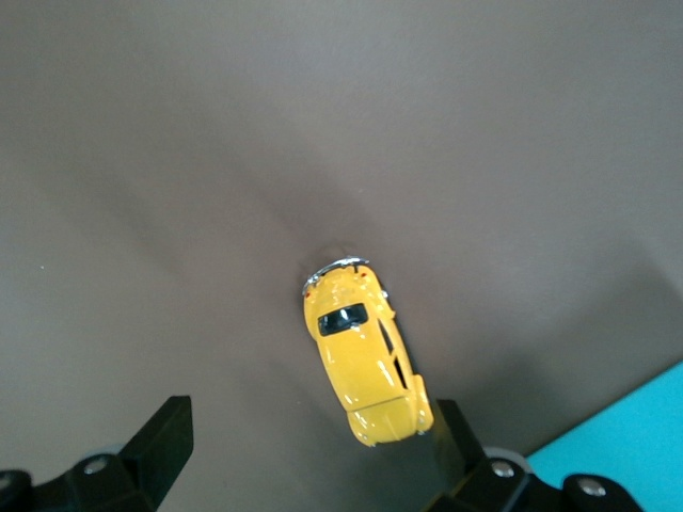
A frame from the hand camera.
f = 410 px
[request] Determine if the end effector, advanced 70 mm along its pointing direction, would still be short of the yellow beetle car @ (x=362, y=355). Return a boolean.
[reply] False
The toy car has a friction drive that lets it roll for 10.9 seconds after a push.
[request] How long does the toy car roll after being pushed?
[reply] It rolls for 10.9 seconds after a push.
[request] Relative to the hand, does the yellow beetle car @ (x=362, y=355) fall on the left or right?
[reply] Right.
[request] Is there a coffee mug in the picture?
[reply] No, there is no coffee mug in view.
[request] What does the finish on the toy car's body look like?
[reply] It has a smooth, glossy finish with bright reflections.
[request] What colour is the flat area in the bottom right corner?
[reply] Bright turquoise blue
